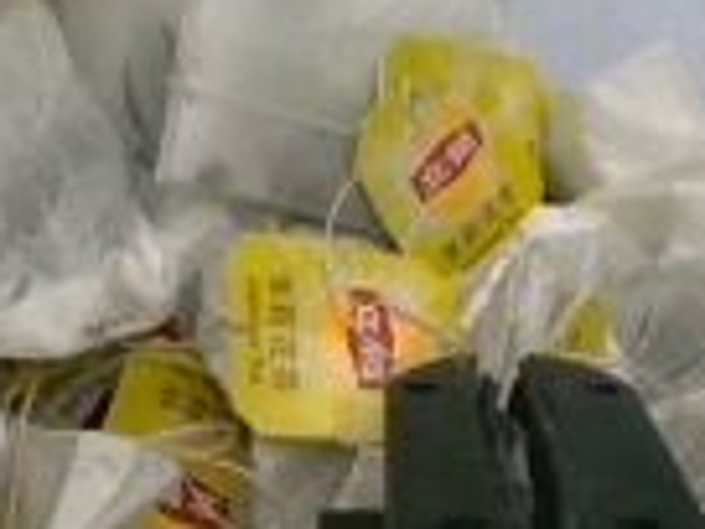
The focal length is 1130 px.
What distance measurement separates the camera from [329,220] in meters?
0.16

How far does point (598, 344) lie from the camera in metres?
0.14

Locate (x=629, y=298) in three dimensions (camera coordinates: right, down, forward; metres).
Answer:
(0.036, 0.005, 0.146)

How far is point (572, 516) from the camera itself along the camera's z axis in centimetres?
8.2

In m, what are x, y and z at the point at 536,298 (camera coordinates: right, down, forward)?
(0.023, 0.004, 0.139)

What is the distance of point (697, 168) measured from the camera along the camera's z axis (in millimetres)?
153

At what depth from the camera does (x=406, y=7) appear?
16.6 cm

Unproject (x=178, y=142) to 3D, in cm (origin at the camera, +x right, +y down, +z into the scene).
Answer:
(-2.2, -1.5, 14.6)

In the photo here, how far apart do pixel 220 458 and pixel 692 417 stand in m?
0.06

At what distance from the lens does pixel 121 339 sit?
0.14 m

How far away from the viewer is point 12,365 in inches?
5.40

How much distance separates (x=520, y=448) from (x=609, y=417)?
0.01 metres

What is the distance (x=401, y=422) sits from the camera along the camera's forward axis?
100 mm

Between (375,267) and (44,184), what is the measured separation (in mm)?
44

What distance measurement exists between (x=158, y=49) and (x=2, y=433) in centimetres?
6.0

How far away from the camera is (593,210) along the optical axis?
160 mm

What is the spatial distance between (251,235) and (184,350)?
1.8cm
